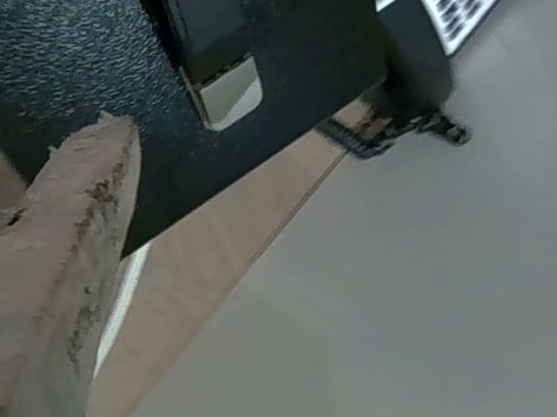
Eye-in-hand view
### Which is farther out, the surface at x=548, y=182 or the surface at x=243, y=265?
The surface at x=243, y=265.

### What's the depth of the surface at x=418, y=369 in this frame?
43.1 centimeters.

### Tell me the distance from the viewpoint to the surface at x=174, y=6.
21.6 centimeters.

